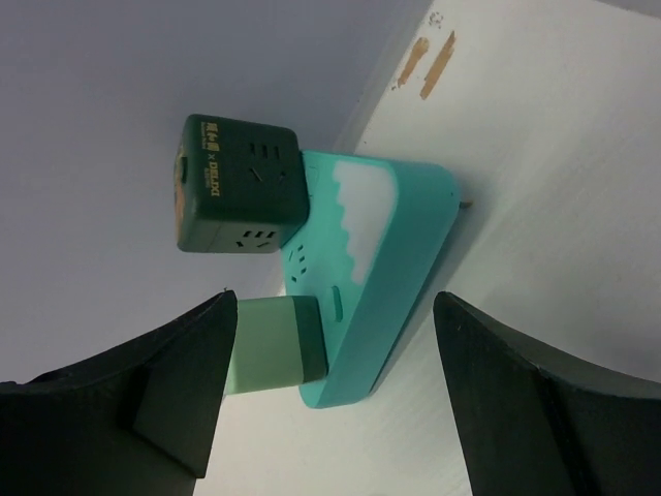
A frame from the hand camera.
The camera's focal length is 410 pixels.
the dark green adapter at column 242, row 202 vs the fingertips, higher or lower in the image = higher
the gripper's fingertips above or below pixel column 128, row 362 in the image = above
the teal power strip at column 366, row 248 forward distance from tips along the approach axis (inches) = 1
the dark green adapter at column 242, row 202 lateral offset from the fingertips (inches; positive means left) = 2
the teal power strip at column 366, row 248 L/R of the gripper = right
